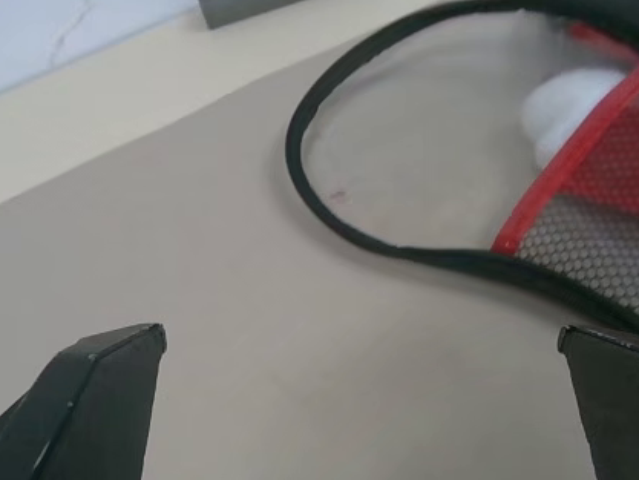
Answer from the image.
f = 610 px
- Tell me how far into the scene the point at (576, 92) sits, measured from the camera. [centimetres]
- 23.7cm
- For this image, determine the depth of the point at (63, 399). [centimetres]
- 6.7cm
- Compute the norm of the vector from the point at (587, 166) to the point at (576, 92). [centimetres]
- 3.8cm
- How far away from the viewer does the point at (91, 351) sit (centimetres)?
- 7.8cm
